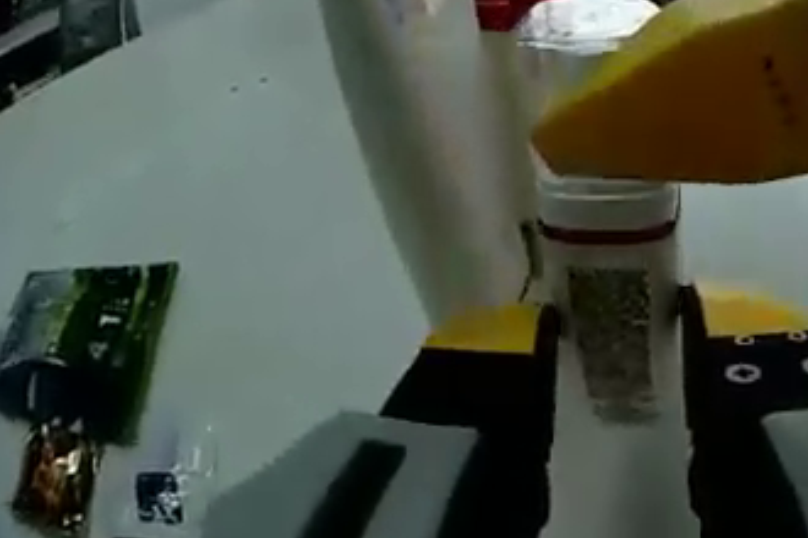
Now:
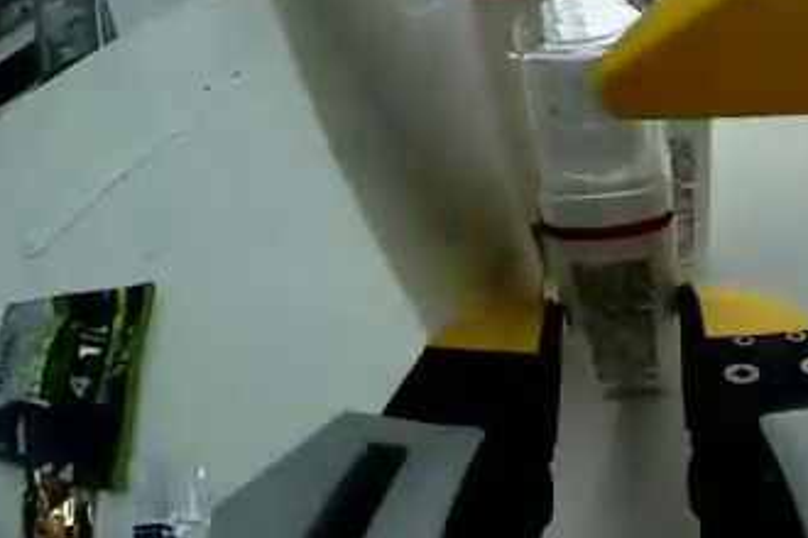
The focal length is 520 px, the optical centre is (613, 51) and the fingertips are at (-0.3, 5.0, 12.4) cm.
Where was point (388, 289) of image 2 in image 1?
[400, 284]
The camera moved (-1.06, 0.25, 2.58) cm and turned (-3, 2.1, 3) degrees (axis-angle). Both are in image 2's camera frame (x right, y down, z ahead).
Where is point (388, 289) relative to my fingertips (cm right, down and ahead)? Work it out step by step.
Same point in image 1: (400, 284)
Lens distortion: large, but it has little effect on this depth
Corrected for the turn = (400, 284) rotated by (3, -2.1, -3) degrees = (394, 266)
Shift in y = 266 - 289 = -23 px
Pixels from centre = 266 - 51 = 215 px
Depth = (focal length * move down - pixels from centre * move ahead) / shift = (520 * 0.25 - 215 * 2.58) / (-23) = (130 - 554.7) / (-23) = -424.7 / (-23) = 18.5 cm
Right of the camera ≈ -9.4 cm
Down from the camera ≈ 9.9 cm
Offset = (right, down, depth) - fingertips = (-9.4, 9.9, 18.5) - (-0.3, 5.0, 12.4) = (-9.1, 4.9, 6.1) cm
Would closing now pinch that exact spot? no
